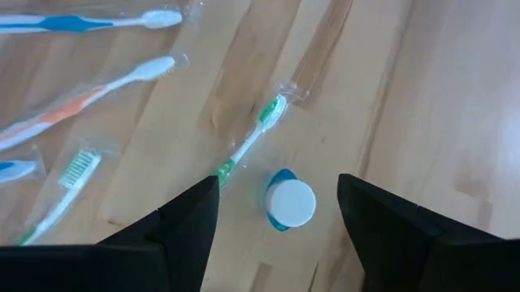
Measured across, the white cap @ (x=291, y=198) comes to 0.9 in.
